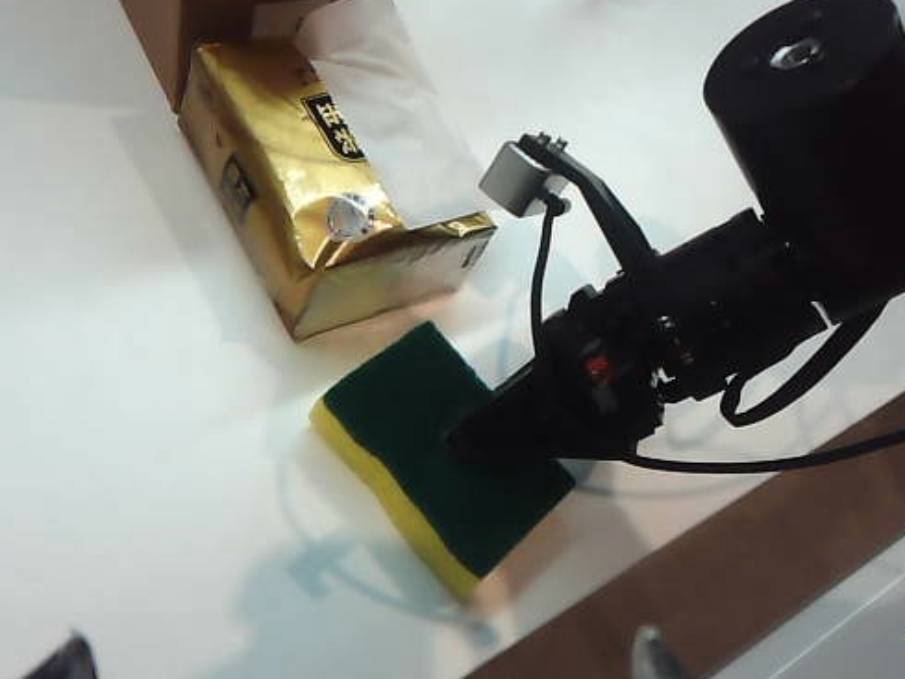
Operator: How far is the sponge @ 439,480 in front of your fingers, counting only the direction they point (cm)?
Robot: 21.5 cm
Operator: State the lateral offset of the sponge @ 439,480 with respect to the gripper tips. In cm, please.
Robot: right: 0.5 cm
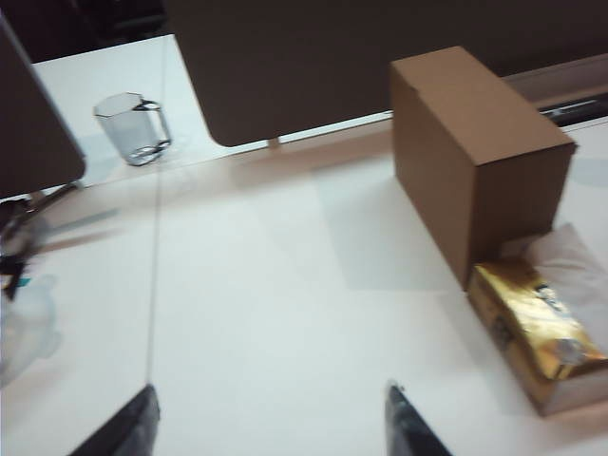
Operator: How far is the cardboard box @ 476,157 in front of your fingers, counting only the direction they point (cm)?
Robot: 29.3 cm
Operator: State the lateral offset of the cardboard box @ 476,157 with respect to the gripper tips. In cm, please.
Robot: right: 14.8 cm
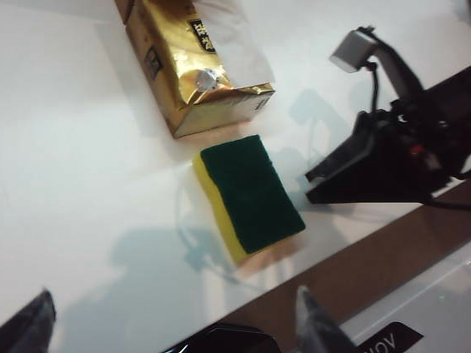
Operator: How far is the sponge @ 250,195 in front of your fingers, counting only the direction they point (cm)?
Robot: 21.7 cm
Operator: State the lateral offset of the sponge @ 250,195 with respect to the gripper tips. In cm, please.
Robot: right: 4.3 cm
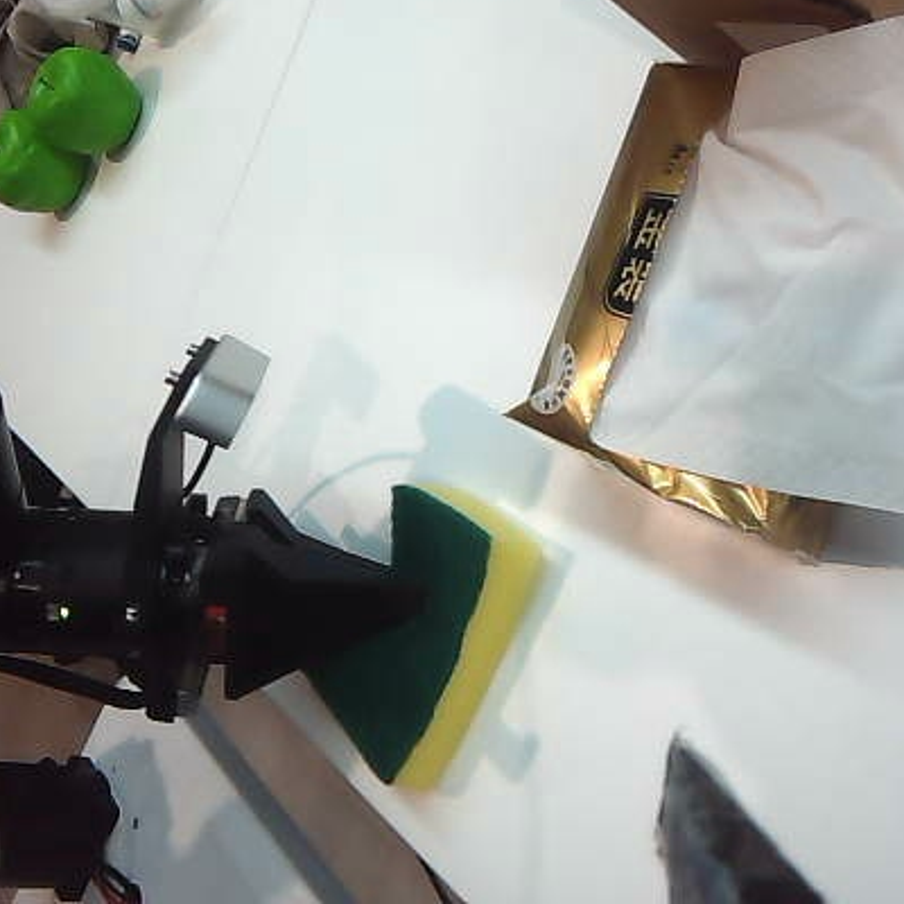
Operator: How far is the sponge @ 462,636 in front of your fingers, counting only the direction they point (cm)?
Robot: 22.1 cm
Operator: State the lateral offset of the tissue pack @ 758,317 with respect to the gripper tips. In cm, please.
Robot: right: 9.7 cm
